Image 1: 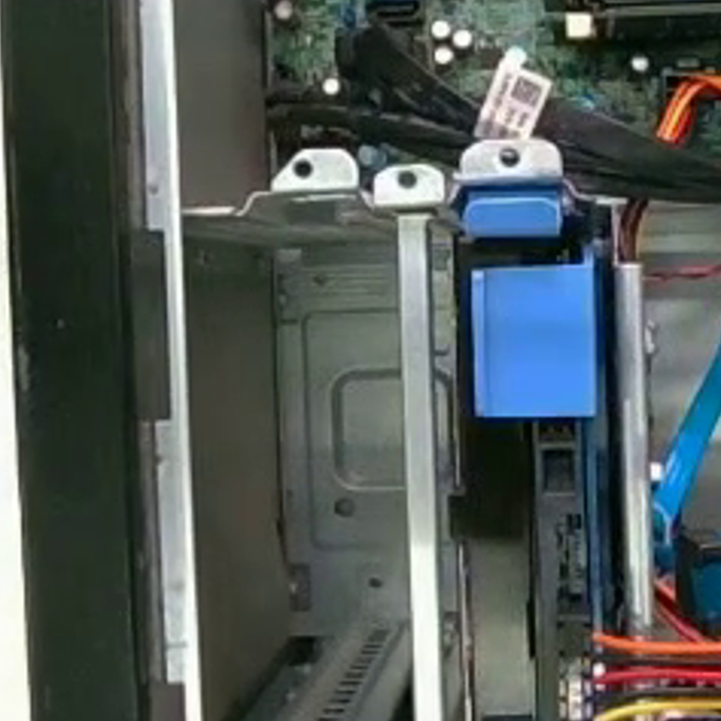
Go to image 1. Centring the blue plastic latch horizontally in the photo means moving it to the left.
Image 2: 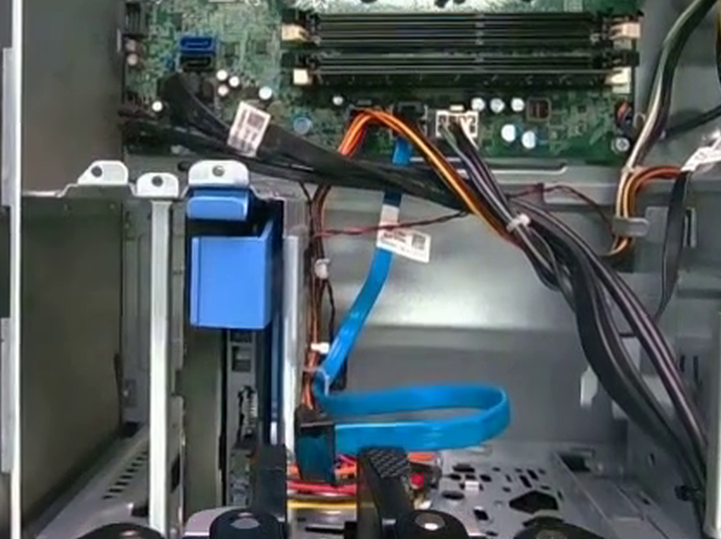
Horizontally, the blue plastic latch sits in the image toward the left.
